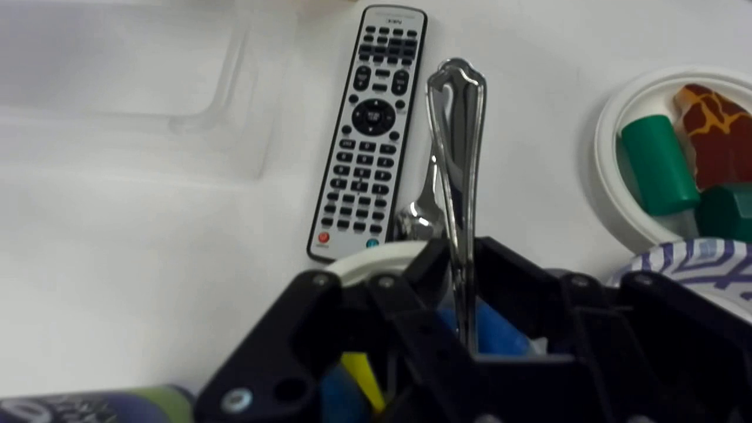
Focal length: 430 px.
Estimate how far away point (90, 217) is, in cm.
30.0
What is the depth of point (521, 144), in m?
0.306
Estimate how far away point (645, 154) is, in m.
0.274
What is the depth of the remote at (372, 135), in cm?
29.7
